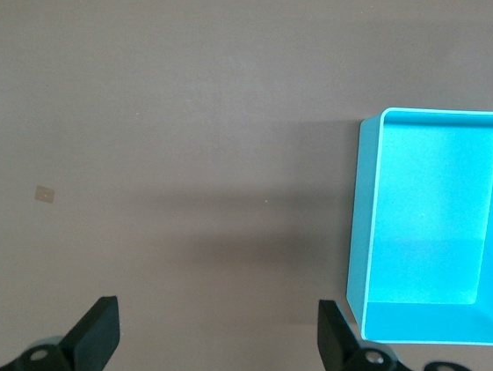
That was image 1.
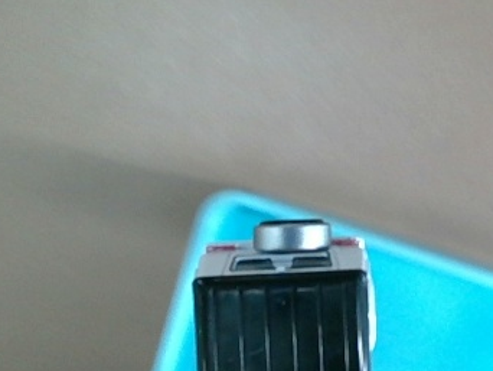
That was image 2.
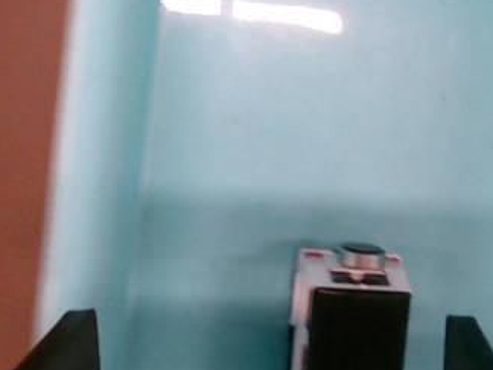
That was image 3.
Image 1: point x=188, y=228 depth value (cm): 55
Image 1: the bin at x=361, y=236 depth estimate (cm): 49
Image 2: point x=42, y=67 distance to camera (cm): 32
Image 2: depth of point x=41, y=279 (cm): 33
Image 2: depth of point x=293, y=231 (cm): 16
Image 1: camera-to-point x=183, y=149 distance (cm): 53
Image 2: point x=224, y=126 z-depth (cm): 31
